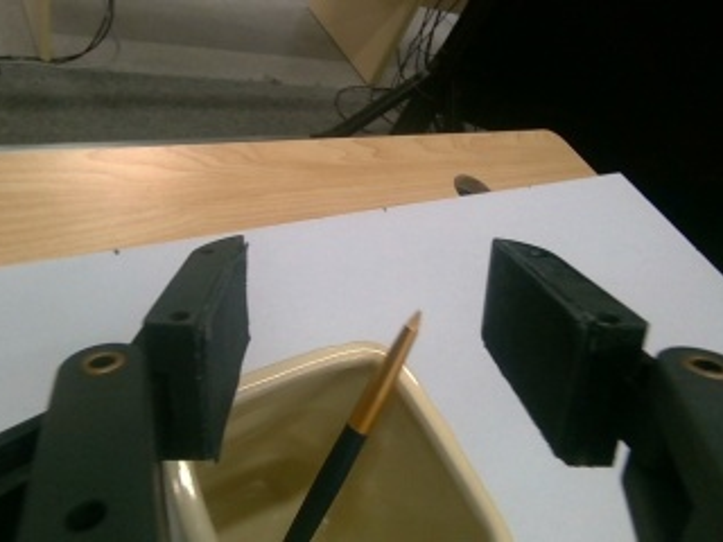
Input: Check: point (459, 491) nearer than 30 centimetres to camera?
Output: yes
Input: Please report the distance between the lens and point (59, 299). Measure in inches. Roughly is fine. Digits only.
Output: 9
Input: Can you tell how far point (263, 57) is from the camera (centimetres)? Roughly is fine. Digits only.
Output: 177
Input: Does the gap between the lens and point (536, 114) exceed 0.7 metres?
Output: yes
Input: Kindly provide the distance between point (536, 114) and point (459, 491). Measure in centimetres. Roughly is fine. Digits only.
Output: 138
